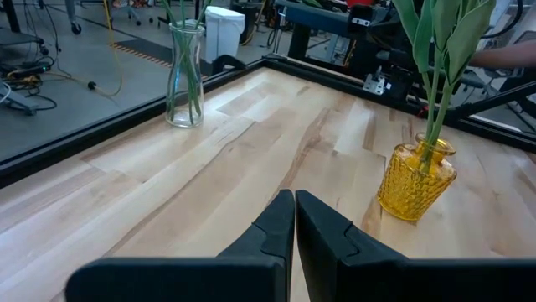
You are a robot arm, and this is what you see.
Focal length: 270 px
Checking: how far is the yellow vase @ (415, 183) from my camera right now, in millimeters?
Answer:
309
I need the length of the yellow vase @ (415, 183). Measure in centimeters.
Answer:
9.3
